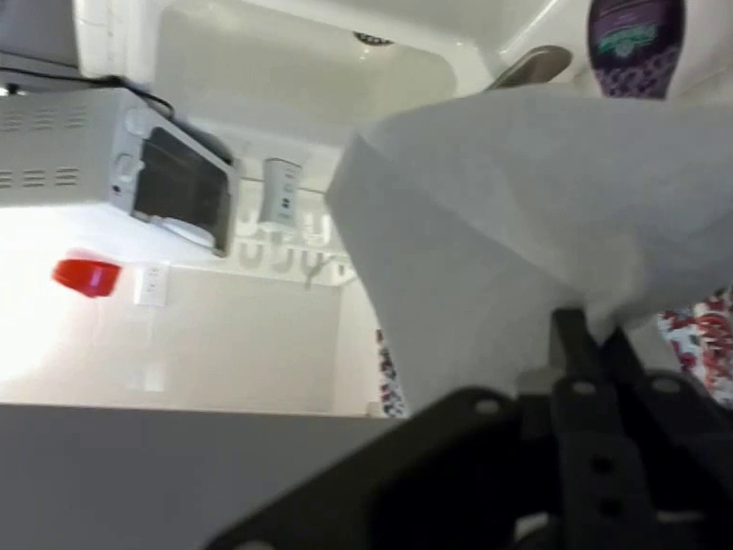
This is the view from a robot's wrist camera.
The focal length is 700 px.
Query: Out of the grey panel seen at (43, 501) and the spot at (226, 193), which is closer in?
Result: The grey panel seen at (43, 501)
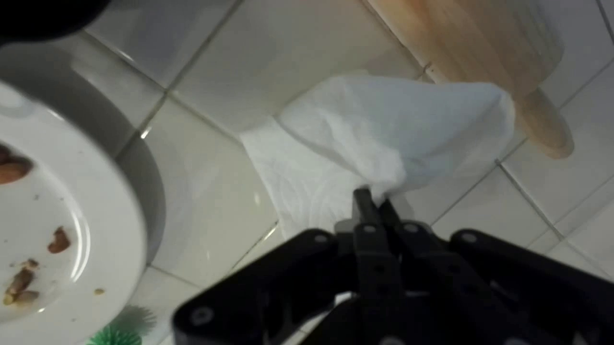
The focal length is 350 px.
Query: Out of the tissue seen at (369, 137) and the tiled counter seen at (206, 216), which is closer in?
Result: The tissue
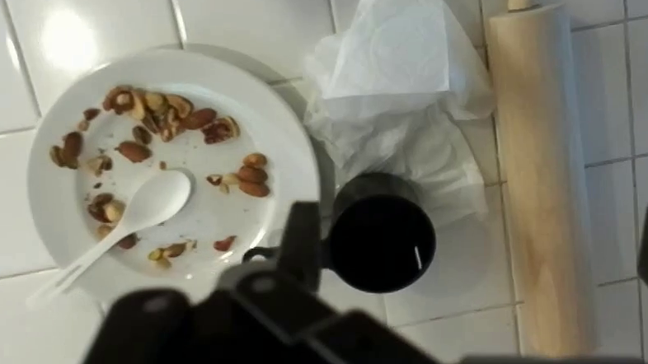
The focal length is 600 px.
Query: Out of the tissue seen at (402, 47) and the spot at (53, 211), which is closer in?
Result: The tissue seen at (402, 47)
